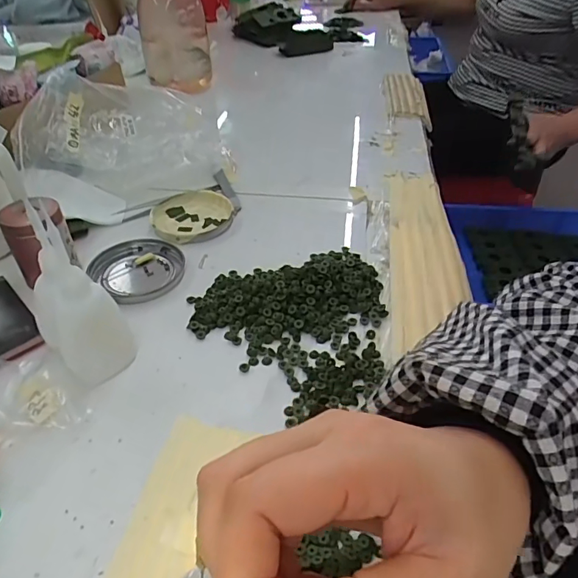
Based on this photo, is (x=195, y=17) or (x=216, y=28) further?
(x=216, y=28)

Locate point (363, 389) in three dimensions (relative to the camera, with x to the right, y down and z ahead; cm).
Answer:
(4.9, 6.5, 31.0)

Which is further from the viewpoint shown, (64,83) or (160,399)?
(64,83)

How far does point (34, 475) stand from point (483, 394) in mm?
242

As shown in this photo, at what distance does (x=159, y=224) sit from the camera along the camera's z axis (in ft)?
1.537

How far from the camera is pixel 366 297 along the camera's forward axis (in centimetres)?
37.2

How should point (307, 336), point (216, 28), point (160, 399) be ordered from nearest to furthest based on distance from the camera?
point (160, 399)
point (307, 336)
point (216, 28)

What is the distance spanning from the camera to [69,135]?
484mm

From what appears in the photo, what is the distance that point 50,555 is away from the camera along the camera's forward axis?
0.777ft

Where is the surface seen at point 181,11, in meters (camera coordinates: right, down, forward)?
(-0.167, -0.431, 0.738)

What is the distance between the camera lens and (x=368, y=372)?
0.319 m

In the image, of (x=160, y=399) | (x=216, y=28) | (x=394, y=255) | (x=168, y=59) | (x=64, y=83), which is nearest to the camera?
(x=160, y=399)

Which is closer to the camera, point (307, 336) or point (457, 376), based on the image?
point (457, 376)

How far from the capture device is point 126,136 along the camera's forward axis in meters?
0.521

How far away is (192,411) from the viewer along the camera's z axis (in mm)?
302

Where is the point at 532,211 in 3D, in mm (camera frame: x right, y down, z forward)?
(578, -183, 1129)

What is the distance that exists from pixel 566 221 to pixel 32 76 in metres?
1.119

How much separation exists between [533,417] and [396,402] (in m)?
0.057

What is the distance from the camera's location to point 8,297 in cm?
37.9

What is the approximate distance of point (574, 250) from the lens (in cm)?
106.6

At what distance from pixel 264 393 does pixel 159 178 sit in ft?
1.025

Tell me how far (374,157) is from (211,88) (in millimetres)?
399
